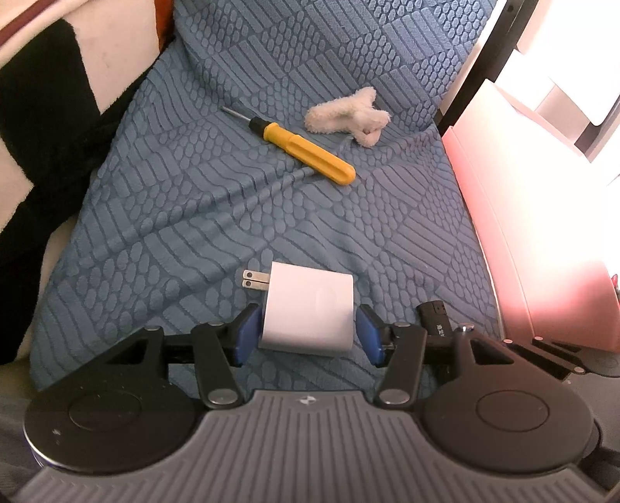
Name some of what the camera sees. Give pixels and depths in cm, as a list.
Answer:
- blue quilted cover [233, 201]: 21.4 cm
- white plug charger [310, 306]: 13.8 cm
- yellow screwdriver [302, 151]: 25.1 cm
- pink box [534, 240]: 21.3 cm

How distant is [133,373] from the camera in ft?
0.200

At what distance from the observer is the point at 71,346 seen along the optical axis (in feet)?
0.397

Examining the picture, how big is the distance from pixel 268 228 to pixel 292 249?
24 mm

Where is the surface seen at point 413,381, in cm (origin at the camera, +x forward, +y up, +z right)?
(6.6, -3.5, 2.6)

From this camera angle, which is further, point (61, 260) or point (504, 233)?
point (504, 233)

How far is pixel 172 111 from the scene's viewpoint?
23.8 centimetres

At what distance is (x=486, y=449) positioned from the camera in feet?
0.126

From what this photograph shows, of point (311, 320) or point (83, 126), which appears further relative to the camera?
point (83, 126)

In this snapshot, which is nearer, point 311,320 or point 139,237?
point 311,320

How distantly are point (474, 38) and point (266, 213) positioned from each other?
0.328m

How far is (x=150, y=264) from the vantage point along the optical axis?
16.8 centimetres

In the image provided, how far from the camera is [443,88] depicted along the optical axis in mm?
312

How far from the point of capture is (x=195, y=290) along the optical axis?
170 millimetres

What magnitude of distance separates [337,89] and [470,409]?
1.120 ft

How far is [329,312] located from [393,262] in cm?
10.6

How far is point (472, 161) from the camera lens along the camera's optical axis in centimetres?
30.5

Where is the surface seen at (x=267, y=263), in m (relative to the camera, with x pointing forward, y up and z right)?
(0.195, -0.013, -0.029)
